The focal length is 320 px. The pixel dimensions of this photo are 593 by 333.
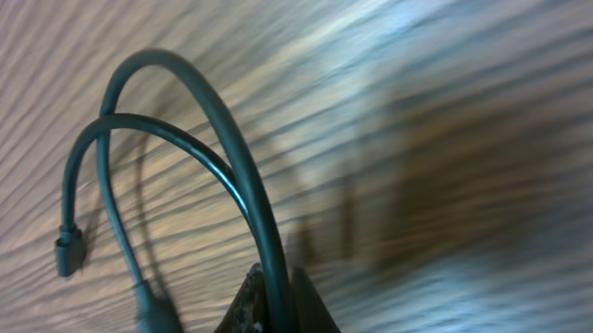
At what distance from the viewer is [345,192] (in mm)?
101

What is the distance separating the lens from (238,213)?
0.117 meters

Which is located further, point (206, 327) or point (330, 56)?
point (206, 327)

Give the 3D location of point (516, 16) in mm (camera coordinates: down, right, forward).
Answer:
(-36, 53, 78)

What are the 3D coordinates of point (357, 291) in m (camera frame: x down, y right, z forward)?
(0.041, 0.020, 0.107)

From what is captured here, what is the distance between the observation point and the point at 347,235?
0.341 ft

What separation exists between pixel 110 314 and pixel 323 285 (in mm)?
116

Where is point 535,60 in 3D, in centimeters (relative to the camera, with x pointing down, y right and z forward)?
(-2.6, 5.7, 7.8)

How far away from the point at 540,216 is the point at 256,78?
3.50 inches

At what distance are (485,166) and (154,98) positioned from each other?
0.113 metres

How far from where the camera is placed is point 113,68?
12.5cm

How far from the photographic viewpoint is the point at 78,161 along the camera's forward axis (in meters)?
0.126

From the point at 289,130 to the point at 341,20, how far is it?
0.036 m

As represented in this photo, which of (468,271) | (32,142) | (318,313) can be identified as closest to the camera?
(318,313)

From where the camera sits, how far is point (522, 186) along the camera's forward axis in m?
0.084

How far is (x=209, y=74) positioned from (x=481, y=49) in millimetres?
82

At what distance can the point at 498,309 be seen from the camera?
0.092 meters

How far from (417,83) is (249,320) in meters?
0.072

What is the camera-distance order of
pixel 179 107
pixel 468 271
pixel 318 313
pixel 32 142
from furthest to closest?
pixel 32 142
pixel 179 107
pixel 468 271
pixel 318 313

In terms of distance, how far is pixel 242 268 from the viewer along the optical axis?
122mm

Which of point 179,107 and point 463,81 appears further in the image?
point 179,107

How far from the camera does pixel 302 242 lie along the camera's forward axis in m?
0.110
